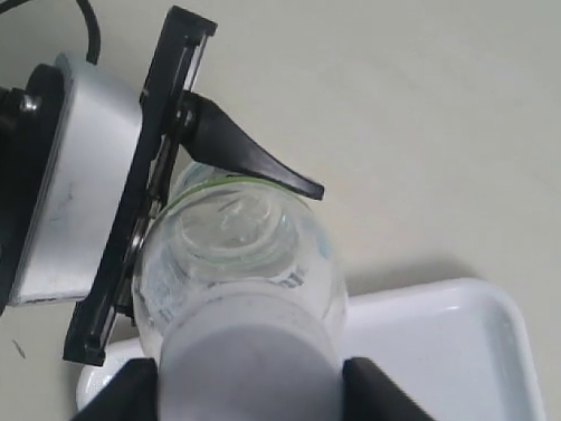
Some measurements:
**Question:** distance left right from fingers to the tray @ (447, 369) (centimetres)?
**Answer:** 12.0 centimetres to the right

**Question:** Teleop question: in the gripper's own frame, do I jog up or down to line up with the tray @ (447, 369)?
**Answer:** down

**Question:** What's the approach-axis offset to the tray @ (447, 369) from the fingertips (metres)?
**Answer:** 0.177 metres

